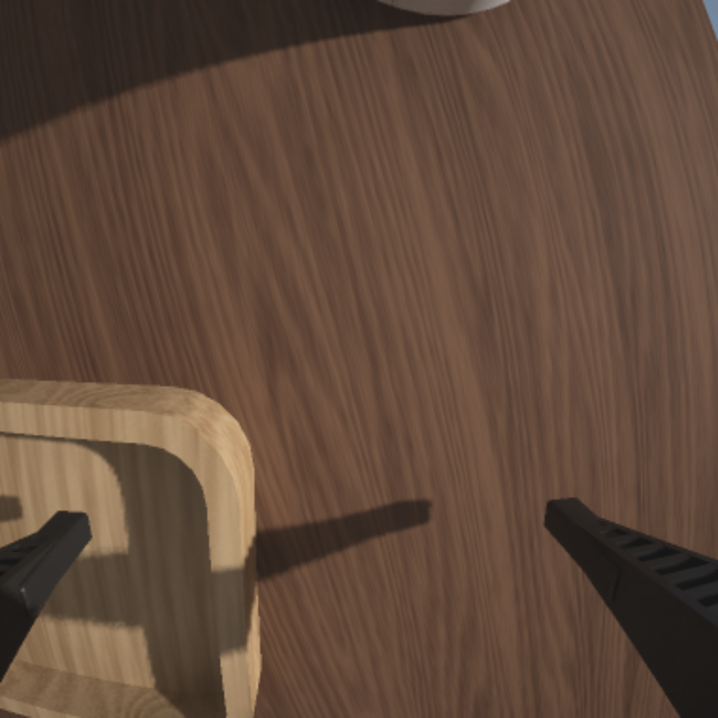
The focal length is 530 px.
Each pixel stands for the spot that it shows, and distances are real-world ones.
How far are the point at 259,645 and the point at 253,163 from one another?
5.43 inches

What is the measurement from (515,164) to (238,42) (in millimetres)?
77

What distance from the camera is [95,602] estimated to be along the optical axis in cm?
13.9

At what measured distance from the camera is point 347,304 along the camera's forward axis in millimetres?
129

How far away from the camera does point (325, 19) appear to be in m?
0.115

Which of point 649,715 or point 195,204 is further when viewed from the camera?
point 649,715

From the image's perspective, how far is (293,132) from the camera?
120 mm

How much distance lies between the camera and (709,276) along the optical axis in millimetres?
132

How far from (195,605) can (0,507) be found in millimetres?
68

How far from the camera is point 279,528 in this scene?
13.9 centimetres

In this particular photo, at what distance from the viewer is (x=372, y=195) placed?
4.89 inches

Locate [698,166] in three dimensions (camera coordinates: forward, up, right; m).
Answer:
(0.126, 0.056, 0.099)

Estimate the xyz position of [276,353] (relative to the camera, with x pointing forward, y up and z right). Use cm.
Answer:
(13.0, 0.1, -2.1)

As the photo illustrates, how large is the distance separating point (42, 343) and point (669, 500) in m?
0.192

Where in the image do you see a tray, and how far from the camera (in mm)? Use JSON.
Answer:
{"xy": [140, 558], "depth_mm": 136}

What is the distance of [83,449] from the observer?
0.425 ft
